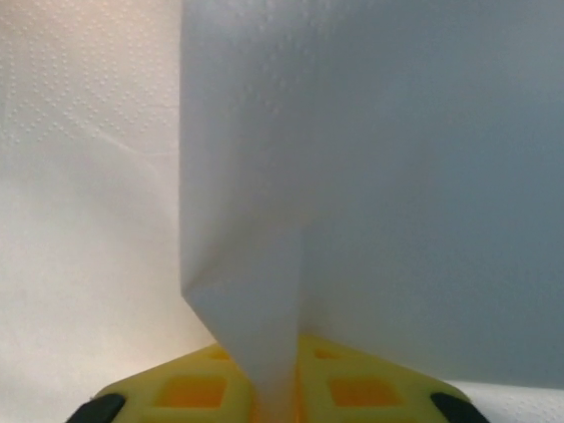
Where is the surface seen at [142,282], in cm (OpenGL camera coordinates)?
(-3.5, -1.8, -9.6)

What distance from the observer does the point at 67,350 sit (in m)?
0.100

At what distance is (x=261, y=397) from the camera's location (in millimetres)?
70

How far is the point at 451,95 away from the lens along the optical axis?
80 millimetres

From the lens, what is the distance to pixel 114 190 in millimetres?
94

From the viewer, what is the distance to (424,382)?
6.7 cm

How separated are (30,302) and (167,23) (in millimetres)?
77

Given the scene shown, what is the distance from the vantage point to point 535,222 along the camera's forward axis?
87mm

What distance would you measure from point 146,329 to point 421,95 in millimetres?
84

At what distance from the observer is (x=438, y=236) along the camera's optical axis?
0.084 metres

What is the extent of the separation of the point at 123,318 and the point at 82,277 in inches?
0.58

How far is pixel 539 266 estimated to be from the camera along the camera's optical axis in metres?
0.088

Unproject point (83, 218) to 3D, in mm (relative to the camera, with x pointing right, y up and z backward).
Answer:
(-49, -2, -95)

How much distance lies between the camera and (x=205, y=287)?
93 mm

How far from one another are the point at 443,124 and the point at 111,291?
0.283ft

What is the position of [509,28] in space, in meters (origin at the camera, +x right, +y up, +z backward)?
(0.047, 0.038, -0.081)

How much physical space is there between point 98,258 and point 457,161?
86 millimetres
